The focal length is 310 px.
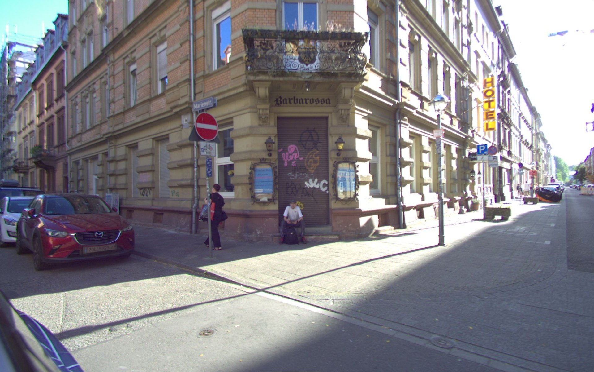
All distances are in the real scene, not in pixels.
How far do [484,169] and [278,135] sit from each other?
20.1m

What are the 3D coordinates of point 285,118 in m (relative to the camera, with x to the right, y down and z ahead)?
(-0.19, -1.87, 8.97)

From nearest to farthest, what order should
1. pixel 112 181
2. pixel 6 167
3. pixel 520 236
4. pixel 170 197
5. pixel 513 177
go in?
pixel 520 236
pixel 170 197
pixel 112 181
pixel 513 177
pixel 6 167

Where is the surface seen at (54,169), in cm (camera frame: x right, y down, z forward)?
(-1839, -120, 2382)

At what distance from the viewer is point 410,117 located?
462 inches

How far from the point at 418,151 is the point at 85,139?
61.0 feet

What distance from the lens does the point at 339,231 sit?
27.6ft

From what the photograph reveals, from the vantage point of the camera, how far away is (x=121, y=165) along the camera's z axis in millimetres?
14631

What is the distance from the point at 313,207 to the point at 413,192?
4.85 metres

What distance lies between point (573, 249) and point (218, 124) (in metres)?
8.43

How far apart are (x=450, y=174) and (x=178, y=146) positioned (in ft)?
43.6

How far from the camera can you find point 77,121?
19.6 m

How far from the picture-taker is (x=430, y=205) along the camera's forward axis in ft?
42.3

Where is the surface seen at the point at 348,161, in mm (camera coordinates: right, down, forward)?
(1565, -626, 8674)

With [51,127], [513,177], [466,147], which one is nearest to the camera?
[466,147]

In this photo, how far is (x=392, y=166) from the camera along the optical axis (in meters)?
10.7

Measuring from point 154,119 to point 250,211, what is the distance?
6390 millimetres

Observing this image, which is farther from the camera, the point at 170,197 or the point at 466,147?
the point at 466,147

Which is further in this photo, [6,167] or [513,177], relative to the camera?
[6,167]

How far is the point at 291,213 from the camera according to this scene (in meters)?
8.47

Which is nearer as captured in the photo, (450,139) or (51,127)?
(450,139)

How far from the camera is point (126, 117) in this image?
554 inches

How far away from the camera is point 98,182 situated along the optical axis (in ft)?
62.3
